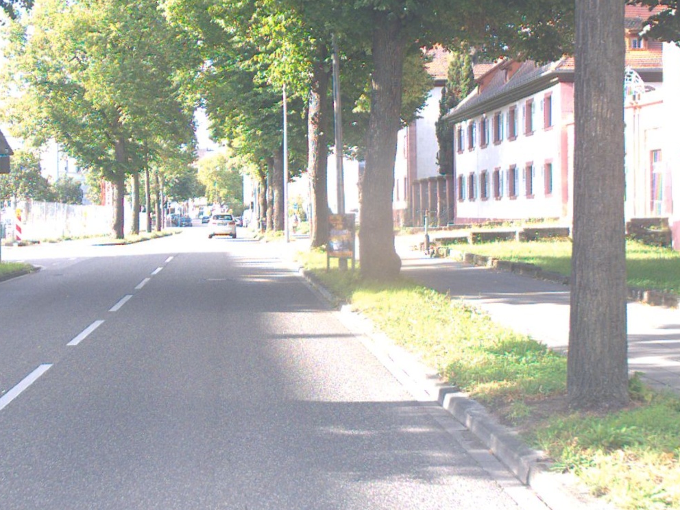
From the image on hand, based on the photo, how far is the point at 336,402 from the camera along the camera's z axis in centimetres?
897

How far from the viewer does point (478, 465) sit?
684 centimetres

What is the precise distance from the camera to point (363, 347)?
40.8ft

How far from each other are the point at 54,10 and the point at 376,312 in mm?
43082

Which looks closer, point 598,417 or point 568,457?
point 568,457

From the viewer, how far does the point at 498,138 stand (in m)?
62.1

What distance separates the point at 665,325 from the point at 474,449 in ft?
21.5

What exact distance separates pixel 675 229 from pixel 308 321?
82.4 feet

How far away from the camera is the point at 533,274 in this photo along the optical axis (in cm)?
2199

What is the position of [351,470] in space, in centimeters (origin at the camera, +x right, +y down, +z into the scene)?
(6, 122, 667)

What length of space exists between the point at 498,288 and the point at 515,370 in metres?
9.62

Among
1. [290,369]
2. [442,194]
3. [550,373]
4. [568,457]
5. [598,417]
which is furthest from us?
[442,194]

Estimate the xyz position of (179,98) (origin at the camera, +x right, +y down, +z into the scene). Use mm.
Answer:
(-9509, -8880, 65045)

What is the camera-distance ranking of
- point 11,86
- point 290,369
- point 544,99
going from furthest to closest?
point 11,86
point 544,99
point 290,369

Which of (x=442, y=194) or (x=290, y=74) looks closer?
(x=290, y=74)

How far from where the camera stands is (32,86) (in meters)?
53.6

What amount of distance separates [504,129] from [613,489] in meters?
55.4

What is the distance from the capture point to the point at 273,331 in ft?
46.0

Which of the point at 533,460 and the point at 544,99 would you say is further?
the point at 544,99

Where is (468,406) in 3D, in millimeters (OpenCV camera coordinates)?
(942, 1069, 8339)

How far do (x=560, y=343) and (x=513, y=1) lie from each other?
386 inches

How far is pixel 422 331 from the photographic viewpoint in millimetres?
12394

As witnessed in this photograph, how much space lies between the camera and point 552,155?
5172 centimetres
